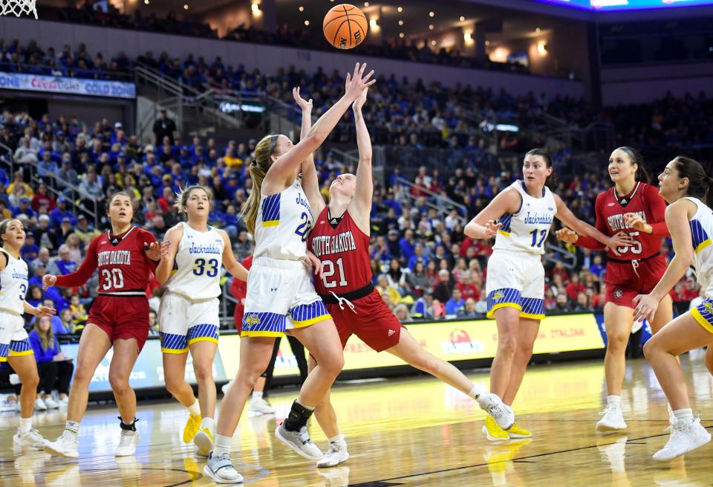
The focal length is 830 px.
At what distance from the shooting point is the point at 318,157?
79.2 ft

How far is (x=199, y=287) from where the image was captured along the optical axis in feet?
23.0

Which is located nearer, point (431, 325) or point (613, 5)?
point (431, 325)

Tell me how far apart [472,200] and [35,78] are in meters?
12.5

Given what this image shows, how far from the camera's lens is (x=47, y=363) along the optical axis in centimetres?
1211

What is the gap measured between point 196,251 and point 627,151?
381 cm

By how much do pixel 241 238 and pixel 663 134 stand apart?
24408 mm

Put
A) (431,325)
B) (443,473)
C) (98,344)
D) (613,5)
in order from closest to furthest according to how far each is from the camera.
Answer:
(443,473), (98,344), (431,325), (613,5)

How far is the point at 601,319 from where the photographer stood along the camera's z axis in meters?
17.5

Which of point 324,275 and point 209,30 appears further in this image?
point 209,30

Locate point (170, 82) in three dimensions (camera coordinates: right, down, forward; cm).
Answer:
(-562, -487, 2520)

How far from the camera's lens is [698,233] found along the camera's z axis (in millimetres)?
5281

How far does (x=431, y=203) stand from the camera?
23406 mm

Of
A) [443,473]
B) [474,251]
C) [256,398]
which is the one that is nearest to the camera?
[443,473]

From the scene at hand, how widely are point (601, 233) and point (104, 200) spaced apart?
11.9m

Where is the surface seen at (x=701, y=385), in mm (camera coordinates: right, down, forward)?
(4304, 1770, 10414)

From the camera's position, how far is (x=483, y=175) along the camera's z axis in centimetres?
2573

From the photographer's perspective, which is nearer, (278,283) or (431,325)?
(278,283)

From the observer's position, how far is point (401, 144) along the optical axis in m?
26.1

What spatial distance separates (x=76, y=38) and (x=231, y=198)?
9714 millimetres

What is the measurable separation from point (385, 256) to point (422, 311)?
2907mm

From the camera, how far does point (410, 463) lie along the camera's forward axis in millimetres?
5695

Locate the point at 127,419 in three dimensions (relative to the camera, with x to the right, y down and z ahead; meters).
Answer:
(-1.92, 1.48, 7.00)
